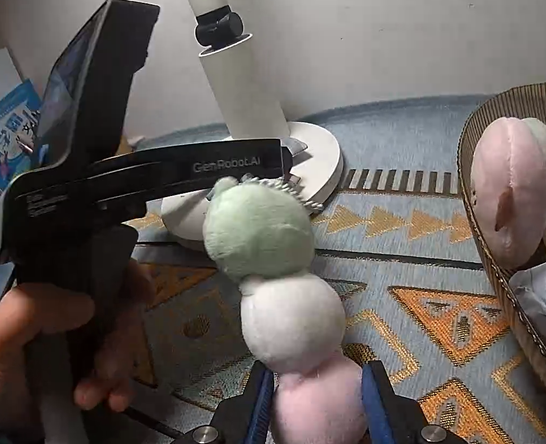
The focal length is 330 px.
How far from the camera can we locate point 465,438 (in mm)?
100

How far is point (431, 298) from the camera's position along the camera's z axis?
0.513ft

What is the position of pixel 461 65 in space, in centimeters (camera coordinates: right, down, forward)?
(14.9, -14.1, 22.7)

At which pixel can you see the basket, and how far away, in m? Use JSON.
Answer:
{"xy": [489, 248], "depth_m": 0.091}

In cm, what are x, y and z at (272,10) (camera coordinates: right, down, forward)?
(-0.7, -19.4, 26.0)

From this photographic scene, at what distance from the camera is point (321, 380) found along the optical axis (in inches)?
4.00

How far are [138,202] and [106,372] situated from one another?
0.080m

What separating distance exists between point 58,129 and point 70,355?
0.315 ft

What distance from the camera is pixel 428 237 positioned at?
186mm

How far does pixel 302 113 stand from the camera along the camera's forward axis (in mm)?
328

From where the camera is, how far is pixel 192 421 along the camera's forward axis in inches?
5.84

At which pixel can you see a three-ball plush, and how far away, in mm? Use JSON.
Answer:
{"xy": [284, 302], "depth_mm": 106}

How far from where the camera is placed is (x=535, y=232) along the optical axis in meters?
0.084

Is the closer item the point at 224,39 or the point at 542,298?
the point at 542,298

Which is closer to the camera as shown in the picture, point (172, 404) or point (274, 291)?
point (274, 291)

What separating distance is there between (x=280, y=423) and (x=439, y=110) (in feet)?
0.906

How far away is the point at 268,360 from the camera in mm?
105

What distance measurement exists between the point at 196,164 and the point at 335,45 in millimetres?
207

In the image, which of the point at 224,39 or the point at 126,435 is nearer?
the point at 126,435
